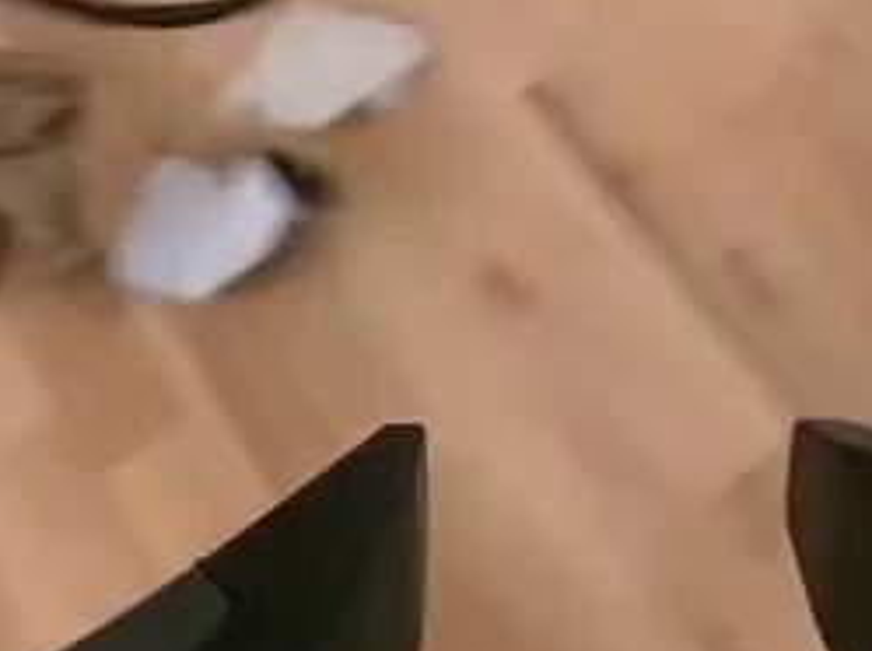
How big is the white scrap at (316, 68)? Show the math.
Actual span ≈ 6.8 cm
Edges: (246, 68), (418, 68)
Span in pixels = 418 - 246 = 172 px
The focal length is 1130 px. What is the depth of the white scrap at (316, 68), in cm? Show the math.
Depth = focal length · actual span / span in pixels = 1130 · 6.8 / 172 = 44.7 cm
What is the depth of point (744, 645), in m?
0.389
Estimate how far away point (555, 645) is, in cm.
40.0
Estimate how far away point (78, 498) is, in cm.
44.5
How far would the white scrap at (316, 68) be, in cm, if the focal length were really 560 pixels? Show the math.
Depth = focal length · actual span / span in pixels = 560 · 6.8 / 172 = 22.1 cm
